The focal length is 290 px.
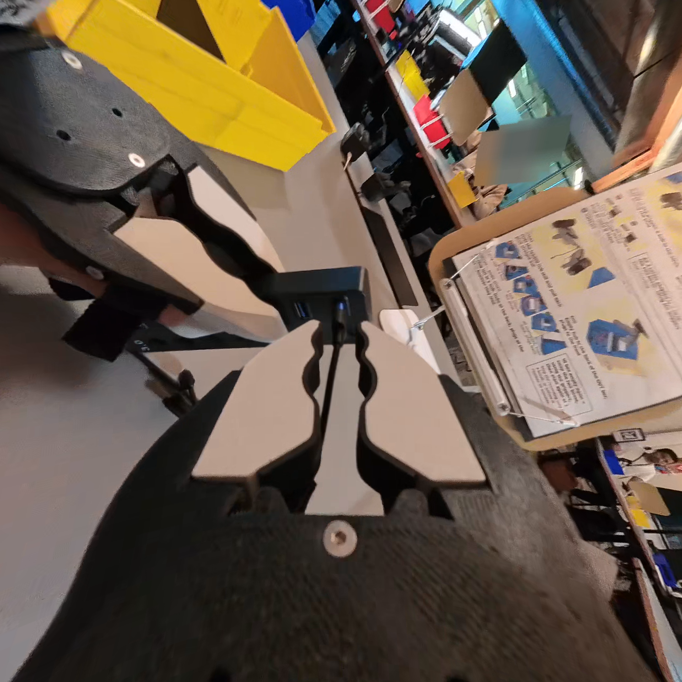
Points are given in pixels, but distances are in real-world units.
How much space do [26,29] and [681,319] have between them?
0.623m

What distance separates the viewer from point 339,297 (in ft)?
0.493

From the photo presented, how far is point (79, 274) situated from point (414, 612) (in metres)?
0.164

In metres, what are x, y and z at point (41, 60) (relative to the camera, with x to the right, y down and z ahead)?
(-0.111, -0.104, 0.106)

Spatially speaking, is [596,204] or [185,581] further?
[596,204]

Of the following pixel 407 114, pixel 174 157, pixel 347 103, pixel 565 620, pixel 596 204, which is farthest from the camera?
pixel 347 103

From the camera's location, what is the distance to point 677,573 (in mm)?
3330

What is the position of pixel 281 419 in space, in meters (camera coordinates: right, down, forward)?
(-0.016, 0.021, 0.078)

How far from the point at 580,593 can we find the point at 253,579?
0.178 feet

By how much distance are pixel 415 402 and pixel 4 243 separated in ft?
0.579

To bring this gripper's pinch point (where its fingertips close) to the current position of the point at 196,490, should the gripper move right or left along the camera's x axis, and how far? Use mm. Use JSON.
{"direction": "left", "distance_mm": 31}

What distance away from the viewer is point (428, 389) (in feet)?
0.296

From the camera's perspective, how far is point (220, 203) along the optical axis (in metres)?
0.156

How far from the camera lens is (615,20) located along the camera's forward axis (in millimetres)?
4289

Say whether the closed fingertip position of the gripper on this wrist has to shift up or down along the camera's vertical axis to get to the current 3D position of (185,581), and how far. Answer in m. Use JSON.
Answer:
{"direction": "down", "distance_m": 0.045}

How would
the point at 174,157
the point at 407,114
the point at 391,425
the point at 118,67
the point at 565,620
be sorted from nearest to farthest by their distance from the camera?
the point at 565,620 < the point at 391,425 < the point at 174,157 < the point at 118,67 < the point at 407,114

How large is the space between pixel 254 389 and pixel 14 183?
0.104m

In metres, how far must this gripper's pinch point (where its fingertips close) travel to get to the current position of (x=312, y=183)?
0.481

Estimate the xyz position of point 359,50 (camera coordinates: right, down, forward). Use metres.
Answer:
(0.130, -2.074, 2.041)

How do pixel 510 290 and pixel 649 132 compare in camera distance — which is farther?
pixel 649 132

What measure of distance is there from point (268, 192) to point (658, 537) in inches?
254.93

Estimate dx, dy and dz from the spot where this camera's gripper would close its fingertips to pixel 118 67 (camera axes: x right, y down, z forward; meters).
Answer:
(-0.187, -0.223, 0.095)

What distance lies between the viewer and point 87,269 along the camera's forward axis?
4.24 inches

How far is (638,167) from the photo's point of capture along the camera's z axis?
4678mm

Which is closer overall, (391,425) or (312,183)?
(391,425)

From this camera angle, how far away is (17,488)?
0.516ft

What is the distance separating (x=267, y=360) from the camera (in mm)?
102
